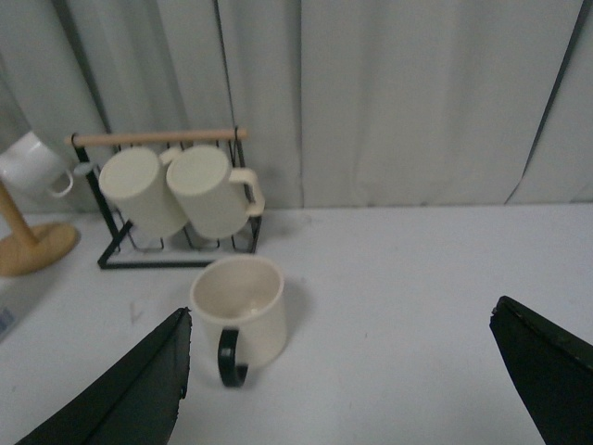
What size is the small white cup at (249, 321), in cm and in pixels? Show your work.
True size ≈ 12.0 cm
Edges: (224, 259), (266, 363)
Size in pixels = √((266 - 224)² + (363 - 259)²) = 112 px
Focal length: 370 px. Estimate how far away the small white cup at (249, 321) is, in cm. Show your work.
Depth = focal length × true size / size in pixels = 370 × 12.0 / 112 = 39.6 cm
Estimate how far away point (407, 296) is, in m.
0.47
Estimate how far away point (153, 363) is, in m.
0.08
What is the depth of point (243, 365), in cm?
37.4
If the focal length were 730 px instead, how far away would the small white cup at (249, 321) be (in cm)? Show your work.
Depth = focal length × true size / size in pixels = 730 × 12.0 / 112 = 78.2 cm
